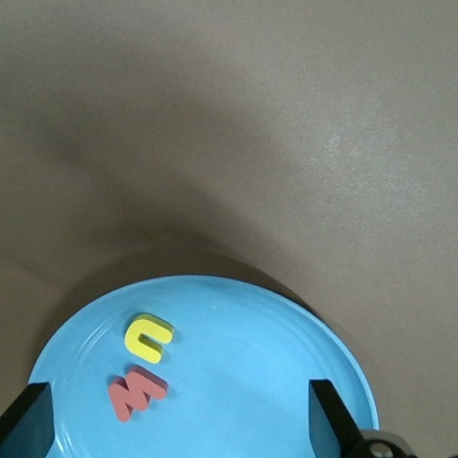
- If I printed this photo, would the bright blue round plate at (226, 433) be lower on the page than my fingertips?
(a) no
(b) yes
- (b) yes
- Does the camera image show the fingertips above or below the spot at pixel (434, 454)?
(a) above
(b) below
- (a) above
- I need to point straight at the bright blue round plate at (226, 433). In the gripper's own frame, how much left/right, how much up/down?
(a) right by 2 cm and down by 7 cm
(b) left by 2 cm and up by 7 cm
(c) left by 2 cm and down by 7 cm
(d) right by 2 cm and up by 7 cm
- (a) right by 2 cm and down by 7 cm
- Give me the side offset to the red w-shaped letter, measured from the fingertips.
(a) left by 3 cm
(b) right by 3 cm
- (a) left by 3 cm
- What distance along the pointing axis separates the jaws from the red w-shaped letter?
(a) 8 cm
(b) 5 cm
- (a) 8 cm
